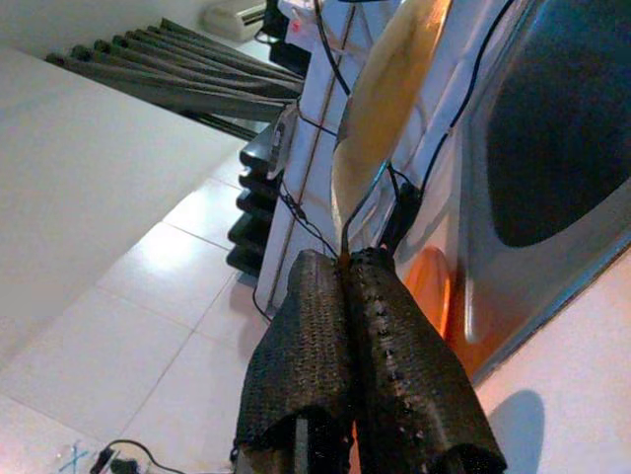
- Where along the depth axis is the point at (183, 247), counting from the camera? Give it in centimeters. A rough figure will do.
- 106 centimeters.
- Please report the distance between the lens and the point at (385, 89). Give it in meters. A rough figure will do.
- 0.10 meters.
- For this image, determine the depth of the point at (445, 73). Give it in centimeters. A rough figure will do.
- 54 centimeters.
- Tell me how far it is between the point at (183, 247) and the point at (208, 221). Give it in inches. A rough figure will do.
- 5 inches.
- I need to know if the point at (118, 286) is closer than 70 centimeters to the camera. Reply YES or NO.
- NO.
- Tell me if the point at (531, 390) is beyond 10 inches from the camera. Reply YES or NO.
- NO.
